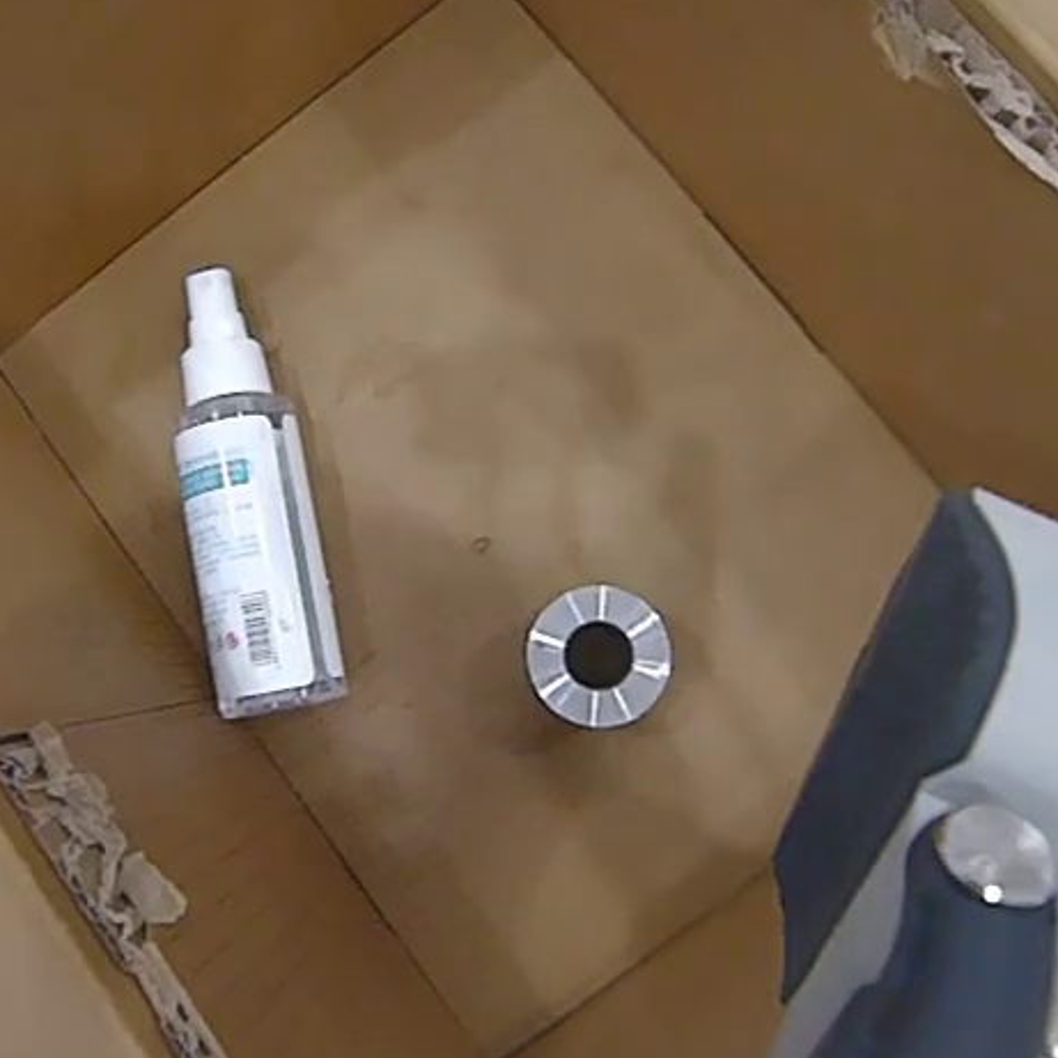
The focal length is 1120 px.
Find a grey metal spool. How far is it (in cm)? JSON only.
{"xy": [593, 641], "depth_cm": 30.3}
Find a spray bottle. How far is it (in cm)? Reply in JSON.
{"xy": [246, 499], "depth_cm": 32.8}
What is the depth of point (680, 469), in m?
0.351
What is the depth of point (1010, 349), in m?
0.252
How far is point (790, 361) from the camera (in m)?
0.352
